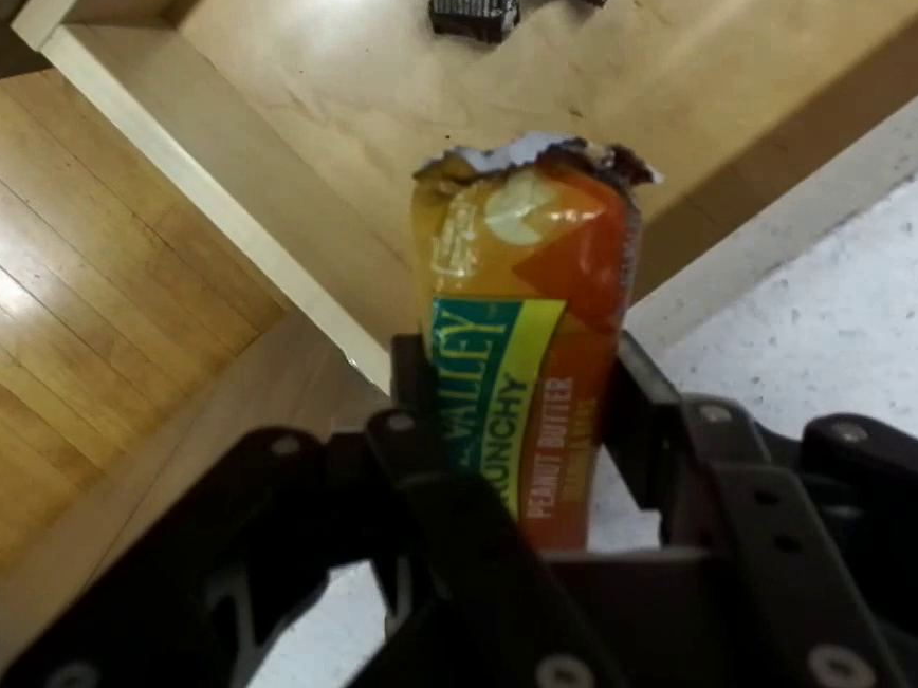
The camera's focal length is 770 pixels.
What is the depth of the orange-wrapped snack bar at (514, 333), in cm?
14.5
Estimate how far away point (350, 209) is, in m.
0.36
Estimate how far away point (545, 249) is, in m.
0.13
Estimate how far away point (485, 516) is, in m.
0.09
